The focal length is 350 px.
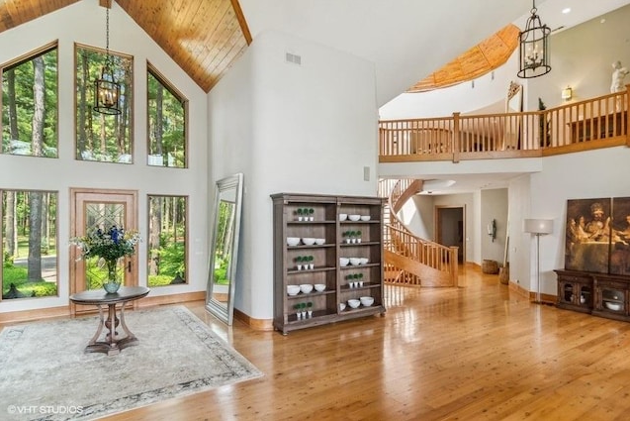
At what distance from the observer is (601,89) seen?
25.7 ft

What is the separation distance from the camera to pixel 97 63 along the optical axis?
647cm

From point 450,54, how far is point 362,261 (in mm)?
4159

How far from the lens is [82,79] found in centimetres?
630

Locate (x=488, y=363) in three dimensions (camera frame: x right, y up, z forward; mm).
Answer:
(1853, -1629, 3793)

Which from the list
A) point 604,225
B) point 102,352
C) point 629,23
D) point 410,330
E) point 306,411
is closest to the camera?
point 306,411

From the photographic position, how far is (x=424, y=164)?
7933 mm

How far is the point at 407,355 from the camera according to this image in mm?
4040

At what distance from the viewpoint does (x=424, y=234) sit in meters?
13.5

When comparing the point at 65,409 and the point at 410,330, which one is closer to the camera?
the point at 65,409

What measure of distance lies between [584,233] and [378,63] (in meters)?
4.71

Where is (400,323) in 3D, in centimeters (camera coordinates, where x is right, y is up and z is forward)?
(128, -170, 533)

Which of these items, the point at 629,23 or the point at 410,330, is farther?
the point at 629,23

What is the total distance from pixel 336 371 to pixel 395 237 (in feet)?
18.7

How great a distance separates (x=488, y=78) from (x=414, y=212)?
5036 millimetres

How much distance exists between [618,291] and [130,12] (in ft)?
31.8

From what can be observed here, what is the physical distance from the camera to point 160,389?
10.5 ft

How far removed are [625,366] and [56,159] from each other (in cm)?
829

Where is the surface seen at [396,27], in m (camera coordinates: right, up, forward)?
(1.26, 2.85, 5.52)

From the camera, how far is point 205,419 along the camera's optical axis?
2714 mm

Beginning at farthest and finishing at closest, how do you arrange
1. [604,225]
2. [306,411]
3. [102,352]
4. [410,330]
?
[604,225] > [410,330] > [102,352] > [306,411]

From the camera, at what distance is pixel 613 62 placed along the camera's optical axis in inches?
301

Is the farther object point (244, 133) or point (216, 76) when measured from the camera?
point (216, 76)
